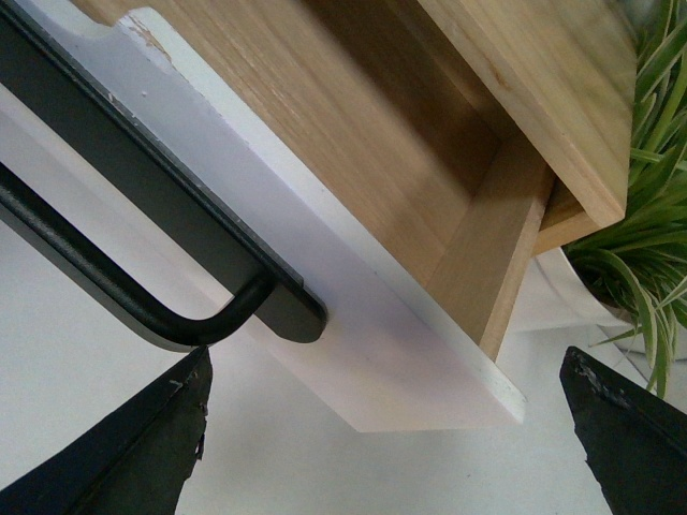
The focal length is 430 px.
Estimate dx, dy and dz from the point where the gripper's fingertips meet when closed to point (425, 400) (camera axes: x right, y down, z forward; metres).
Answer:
(0.017, 0.020, 0.031)

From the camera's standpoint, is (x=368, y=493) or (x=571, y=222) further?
(x=368, y=493)

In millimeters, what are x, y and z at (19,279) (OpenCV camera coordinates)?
(-174, 9, 227)

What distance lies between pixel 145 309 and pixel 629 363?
26.13 inches

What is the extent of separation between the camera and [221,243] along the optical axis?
0.393 feet

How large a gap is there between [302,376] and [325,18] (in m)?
0.20

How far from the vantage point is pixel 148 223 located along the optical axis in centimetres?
14.4

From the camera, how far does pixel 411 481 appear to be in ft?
1.06

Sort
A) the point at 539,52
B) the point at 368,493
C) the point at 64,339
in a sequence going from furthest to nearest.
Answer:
the point at 368,493 → the point at 64,339 → the point at 539,52

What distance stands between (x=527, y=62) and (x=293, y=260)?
131 millimetres

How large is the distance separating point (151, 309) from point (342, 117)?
162mm

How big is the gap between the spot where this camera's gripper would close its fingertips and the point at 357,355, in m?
0.03

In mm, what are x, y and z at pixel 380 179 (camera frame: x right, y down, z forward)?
(20, -45, 231)

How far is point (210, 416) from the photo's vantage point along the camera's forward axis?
0.845 ft

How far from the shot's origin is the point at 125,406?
7.7 centimetres

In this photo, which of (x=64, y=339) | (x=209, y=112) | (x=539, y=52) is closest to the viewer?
(x=209, y=112)

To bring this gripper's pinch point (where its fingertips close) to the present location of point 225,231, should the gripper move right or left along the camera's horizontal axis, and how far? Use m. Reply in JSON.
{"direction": "left", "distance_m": 0.040}

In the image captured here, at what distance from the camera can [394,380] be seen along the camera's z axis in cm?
13.3

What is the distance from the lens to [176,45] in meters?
0.10

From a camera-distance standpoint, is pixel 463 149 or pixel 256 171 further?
pixel 463 149

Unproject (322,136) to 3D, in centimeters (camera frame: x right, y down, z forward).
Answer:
(-1.1, -6.4, 21.8)

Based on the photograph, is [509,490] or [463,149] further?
[509,490]

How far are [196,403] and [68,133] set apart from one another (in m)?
0.09

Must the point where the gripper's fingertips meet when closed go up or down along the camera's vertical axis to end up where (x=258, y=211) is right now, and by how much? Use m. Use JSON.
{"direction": "up", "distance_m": 0.036}

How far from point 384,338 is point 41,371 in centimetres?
19.7

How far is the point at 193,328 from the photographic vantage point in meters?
0.11

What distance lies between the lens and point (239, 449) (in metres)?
0.26
